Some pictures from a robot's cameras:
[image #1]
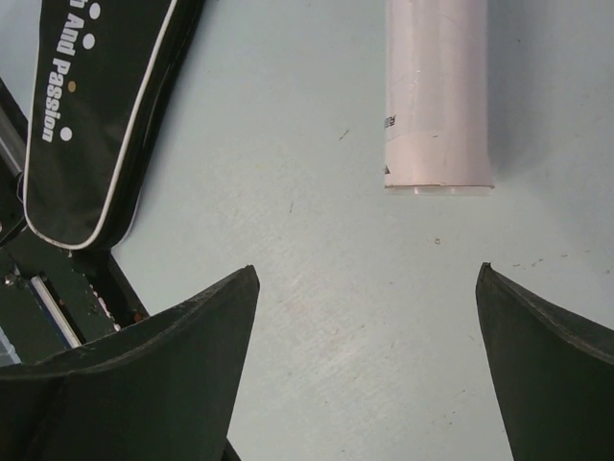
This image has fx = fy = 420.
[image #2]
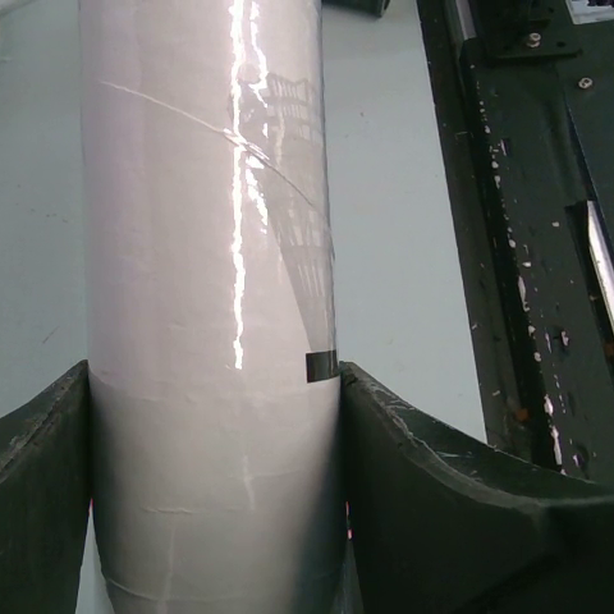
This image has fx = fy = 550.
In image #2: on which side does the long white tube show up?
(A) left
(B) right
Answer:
A
